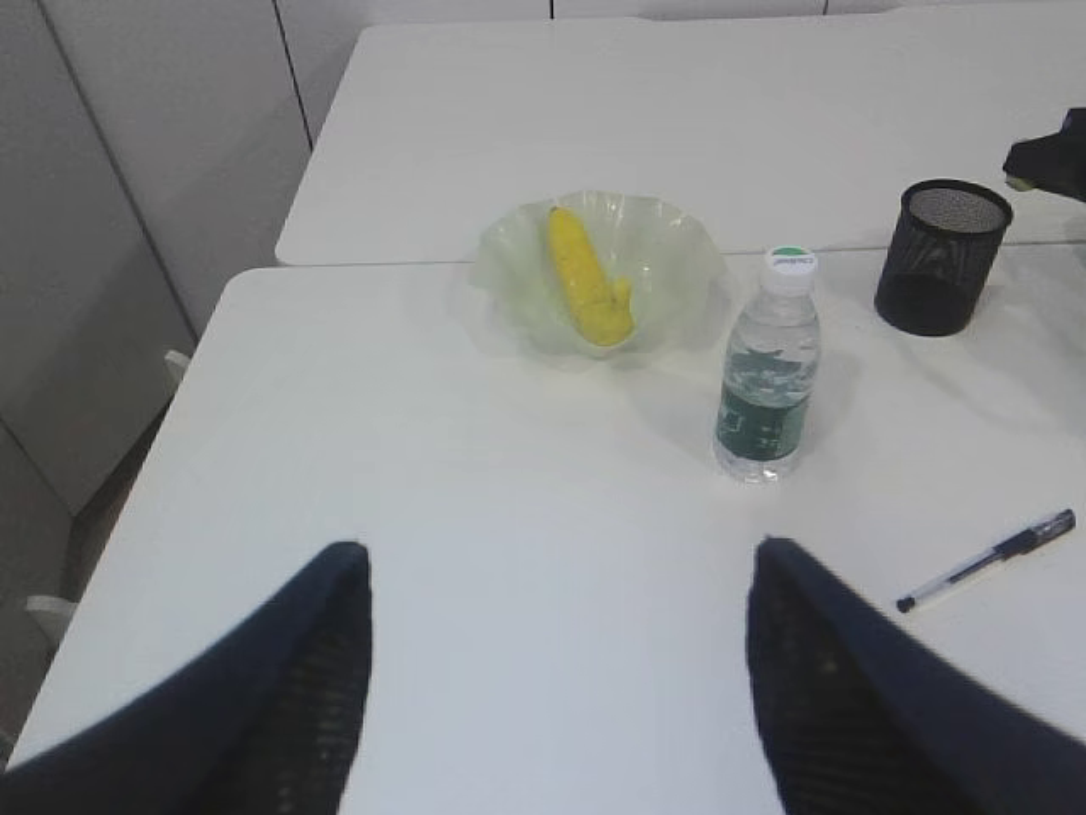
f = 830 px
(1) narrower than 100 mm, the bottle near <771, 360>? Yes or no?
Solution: Yes.
